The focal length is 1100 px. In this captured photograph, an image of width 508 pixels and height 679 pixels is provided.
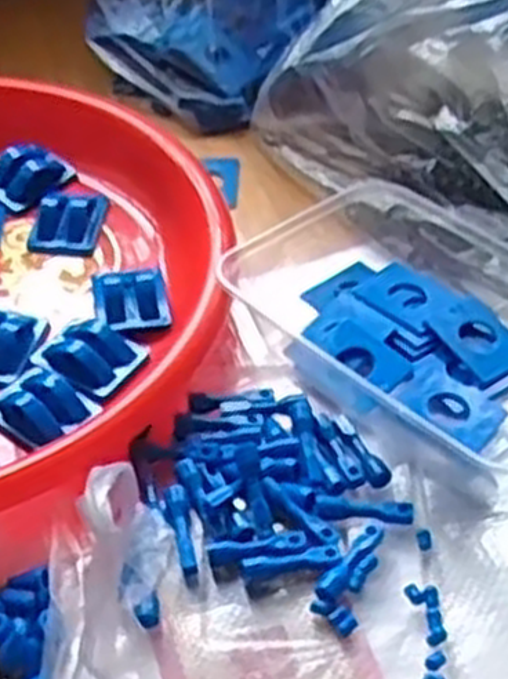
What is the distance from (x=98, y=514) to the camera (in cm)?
35.0

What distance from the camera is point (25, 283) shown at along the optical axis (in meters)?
0.54

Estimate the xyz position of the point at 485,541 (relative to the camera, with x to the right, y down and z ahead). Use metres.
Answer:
(0.088, 0.078, 0.423)

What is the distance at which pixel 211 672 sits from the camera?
15.05 inches

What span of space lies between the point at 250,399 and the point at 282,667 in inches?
4.82

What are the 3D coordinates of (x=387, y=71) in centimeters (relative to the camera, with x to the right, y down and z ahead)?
(7.4, -14.9, 62.9)

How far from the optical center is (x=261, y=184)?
0.60m

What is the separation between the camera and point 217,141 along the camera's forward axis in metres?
0.62

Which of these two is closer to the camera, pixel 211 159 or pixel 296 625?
pixel 296 625

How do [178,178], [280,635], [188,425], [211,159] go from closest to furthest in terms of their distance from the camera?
1. [280,635]
2. [188,425]
3. [178,178]
4. [211,159]

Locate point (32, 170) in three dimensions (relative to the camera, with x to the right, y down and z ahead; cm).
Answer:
(-11.7, -8.9, 58.2)

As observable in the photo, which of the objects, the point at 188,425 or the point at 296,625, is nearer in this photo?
the point at 296,625

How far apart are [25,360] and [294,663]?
7.48 inches

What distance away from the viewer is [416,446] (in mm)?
457

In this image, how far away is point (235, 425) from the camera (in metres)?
0.46

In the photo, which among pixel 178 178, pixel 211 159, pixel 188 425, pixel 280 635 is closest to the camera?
pixel 280 635

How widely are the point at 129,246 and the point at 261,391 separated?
130 mm

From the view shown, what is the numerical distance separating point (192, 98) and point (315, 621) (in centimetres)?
33.8

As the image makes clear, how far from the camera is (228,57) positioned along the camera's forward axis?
0.62 meters

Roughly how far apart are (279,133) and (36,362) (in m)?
0.19

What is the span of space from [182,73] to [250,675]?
36.8 cm

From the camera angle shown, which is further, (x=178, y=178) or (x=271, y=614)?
(x=178, y=178)

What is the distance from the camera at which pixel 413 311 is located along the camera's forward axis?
49.7cm
